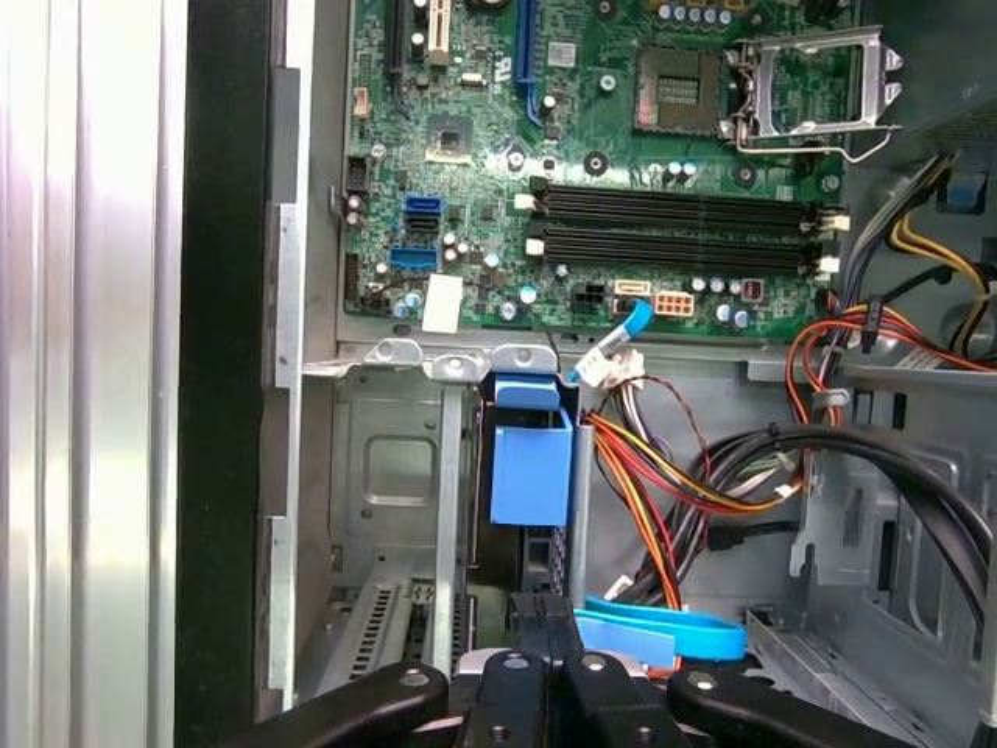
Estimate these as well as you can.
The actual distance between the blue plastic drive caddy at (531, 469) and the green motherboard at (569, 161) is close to one hundred ninety millimetres.
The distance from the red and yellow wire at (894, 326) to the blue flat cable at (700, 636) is one hundred seventy-four millimetres.
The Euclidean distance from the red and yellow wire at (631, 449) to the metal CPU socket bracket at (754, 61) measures two hundred millimetres.
